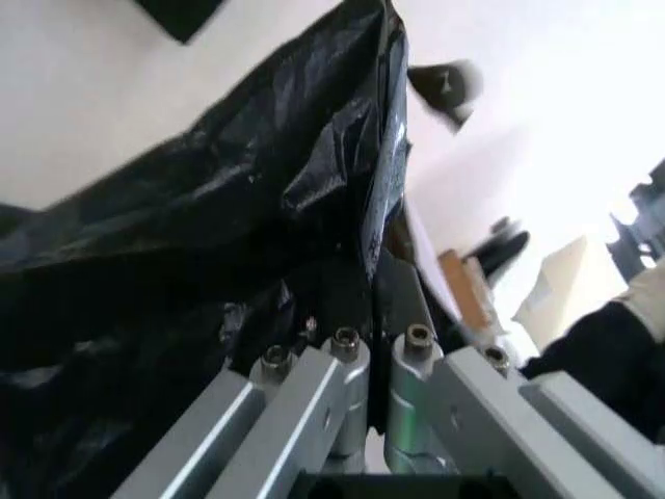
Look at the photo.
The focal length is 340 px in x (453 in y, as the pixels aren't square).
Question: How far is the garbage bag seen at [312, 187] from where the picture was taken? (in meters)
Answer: 0.135 m

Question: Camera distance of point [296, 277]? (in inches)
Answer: 5.4 in

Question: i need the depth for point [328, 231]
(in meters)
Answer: 0.138 m

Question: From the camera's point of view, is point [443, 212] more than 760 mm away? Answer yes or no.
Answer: yes

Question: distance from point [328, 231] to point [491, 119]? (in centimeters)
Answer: 83.0 cm

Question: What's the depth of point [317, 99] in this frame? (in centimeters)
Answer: 13.7 cm

